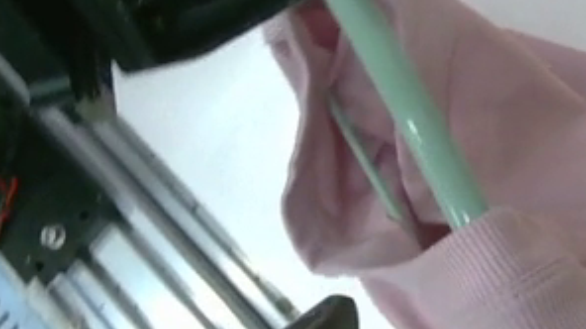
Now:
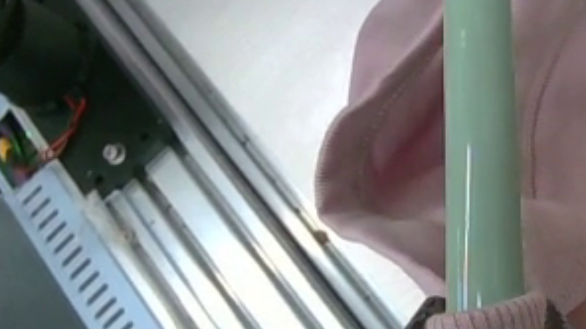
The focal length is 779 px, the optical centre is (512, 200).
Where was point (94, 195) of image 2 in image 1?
[35, 282]
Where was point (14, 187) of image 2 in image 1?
out of view
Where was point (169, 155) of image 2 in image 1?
[113, 231]
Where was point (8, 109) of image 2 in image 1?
out of view
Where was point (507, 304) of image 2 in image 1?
moved
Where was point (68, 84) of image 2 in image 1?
out of view
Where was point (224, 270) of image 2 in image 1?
out of view
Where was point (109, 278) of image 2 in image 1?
out of view
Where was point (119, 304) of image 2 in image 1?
out of view
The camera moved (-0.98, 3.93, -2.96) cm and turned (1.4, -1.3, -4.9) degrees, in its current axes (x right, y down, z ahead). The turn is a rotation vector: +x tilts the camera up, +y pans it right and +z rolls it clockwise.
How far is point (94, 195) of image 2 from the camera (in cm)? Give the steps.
In image 1: (35, 282)
Lens distortion: too large to triangulate
Estimated depth ≈ 49.7 cm
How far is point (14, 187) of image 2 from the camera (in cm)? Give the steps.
In image 1: out of view, so can't triangulate
Estimated depth ≈ 51.5 cm
